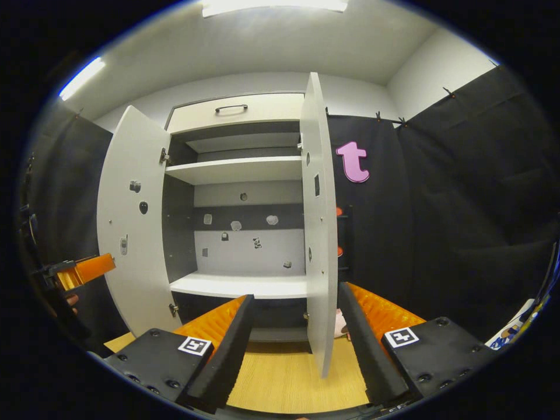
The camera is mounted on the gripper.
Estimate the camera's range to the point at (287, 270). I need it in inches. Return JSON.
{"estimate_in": 31.0}
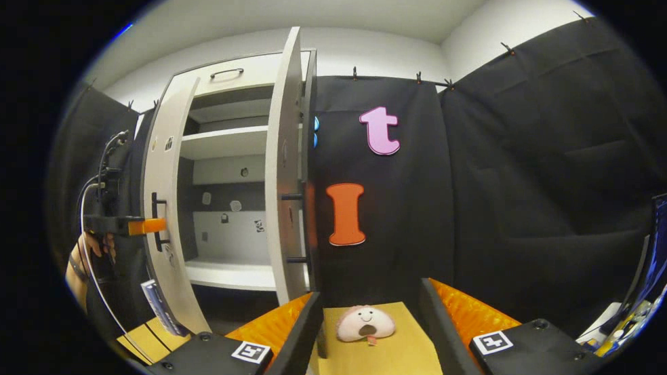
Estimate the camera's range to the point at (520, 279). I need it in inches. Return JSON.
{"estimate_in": 21.5}
